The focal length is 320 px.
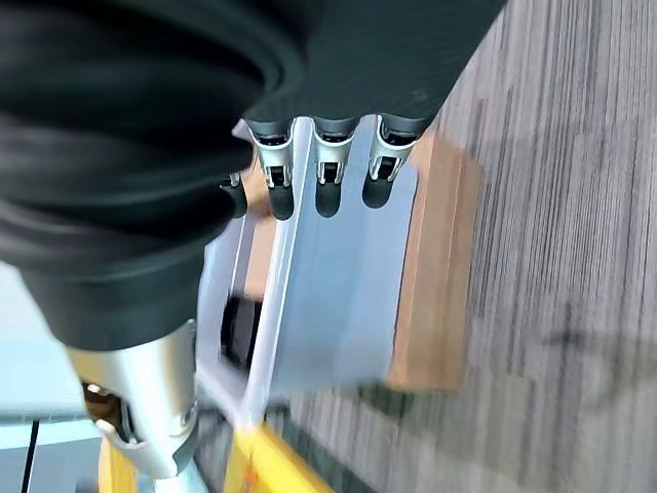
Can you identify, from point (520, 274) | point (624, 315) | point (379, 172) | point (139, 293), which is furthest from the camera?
point (520, 274)

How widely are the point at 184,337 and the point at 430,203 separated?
18.38 inches

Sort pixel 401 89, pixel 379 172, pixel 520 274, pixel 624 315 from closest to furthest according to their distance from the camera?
pixel 401 89 → pixel 379 172 → pixel 624 315 → pixel 520 274

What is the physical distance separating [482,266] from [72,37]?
63.9cm

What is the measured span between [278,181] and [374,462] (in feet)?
2.359

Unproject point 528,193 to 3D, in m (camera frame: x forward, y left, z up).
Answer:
(0.543, -0.360, 0.115)

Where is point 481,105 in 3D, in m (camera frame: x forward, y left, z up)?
(0.631, -0.329, 0.305)

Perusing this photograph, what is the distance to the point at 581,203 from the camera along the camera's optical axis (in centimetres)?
48.2

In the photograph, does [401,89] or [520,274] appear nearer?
[401,89]

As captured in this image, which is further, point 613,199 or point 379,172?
point 613,199

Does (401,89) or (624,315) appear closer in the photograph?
(401,89)

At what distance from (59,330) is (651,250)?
23.60 inches

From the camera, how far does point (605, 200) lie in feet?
1.507

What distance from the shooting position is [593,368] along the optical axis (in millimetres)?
438

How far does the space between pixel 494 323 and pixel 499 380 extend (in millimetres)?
92

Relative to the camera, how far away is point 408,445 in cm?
63.0

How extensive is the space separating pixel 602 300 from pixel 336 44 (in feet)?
1.822

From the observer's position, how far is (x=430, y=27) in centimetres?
6.1

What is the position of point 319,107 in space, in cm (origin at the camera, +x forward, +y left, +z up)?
(8.6, -0.2, 4.1)

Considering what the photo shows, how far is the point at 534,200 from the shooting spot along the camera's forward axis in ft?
1.751

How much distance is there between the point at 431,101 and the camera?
0.091 metres

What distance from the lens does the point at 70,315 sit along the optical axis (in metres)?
0.058

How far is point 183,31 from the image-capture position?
4.6cm
